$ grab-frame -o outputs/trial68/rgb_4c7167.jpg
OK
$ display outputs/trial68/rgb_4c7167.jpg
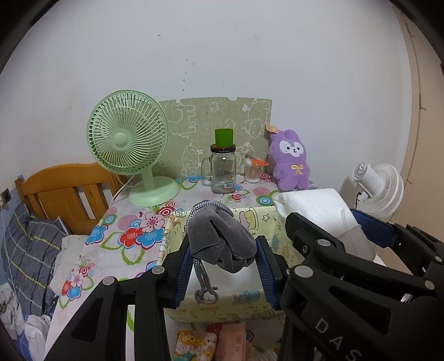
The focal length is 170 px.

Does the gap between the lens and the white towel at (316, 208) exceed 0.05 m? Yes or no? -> yes
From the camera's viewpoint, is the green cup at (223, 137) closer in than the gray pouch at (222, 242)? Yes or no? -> no
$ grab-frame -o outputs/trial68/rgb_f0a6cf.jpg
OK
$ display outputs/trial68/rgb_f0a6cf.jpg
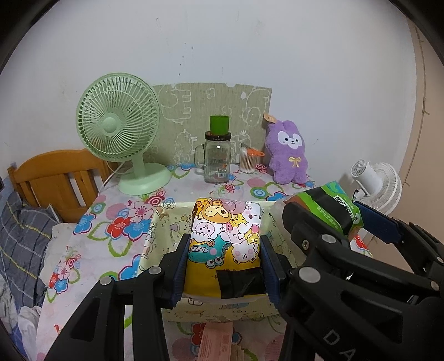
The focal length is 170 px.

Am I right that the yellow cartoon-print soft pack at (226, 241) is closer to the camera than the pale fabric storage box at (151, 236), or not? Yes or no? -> yes
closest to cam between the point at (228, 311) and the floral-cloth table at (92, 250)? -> point at (228, 311)
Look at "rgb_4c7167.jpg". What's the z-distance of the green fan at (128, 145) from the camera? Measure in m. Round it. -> 0.32
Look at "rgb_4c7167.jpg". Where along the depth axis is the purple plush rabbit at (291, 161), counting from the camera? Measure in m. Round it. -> 0.50
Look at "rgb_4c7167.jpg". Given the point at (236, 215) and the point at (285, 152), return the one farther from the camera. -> point at (285, 152)
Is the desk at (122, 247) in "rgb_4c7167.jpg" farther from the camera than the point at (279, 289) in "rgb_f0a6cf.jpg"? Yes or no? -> yes
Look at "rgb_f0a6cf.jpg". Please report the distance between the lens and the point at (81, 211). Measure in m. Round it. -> 0.61
